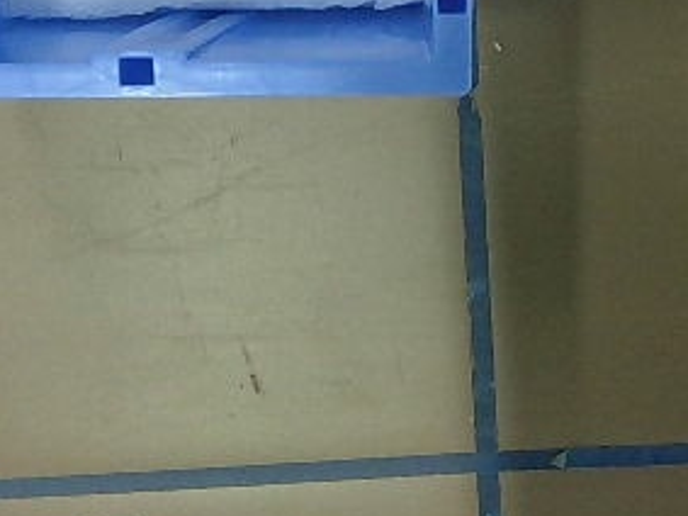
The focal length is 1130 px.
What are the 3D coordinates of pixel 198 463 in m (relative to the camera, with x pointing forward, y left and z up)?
(0.530, 0.066, -0.093)

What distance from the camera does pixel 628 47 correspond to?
46.5 cm

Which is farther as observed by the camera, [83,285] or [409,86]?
[83,285]

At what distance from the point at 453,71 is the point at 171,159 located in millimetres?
191

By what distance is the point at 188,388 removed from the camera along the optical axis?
0.52 meters

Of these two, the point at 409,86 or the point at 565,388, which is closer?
the point at 409,86

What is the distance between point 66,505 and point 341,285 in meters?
0.17

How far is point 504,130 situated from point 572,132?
2.9 cm

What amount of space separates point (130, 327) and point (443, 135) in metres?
0.16

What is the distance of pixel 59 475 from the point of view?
1.758ft

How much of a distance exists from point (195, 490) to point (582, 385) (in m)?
0.18

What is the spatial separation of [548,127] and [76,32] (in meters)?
0.20

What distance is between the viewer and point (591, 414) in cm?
51.3

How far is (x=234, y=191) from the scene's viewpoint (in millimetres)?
493

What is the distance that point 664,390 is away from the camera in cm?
50.8

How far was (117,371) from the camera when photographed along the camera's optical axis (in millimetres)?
520

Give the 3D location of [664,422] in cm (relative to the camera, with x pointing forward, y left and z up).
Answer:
(51.2, -14.5, -7.4)

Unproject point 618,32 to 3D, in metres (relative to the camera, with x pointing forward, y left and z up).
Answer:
(0.464, -0.116, 0.094)

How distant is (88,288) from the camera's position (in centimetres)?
50.9

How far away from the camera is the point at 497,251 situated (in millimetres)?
494
